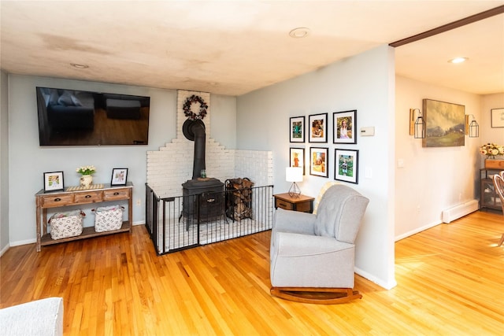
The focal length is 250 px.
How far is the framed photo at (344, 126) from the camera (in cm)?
297.9
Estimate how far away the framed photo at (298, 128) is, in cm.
377.1
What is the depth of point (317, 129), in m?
3.381
